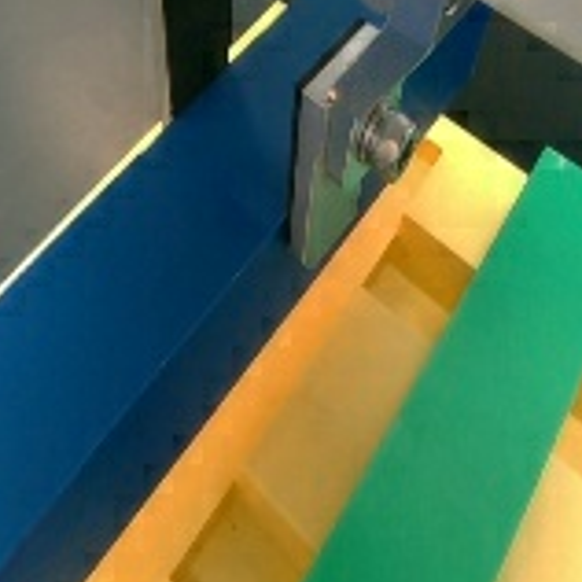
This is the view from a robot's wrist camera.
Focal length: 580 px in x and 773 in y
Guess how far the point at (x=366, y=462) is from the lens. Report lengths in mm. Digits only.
188

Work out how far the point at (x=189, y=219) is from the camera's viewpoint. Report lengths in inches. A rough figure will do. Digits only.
5

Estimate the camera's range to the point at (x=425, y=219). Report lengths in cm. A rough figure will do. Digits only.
23

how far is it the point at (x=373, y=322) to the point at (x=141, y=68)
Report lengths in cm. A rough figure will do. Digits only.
20

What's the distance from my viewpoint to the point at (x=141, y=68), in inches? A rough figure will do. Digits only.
13

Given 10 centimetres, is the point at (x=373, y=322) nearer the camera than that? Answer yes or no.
no

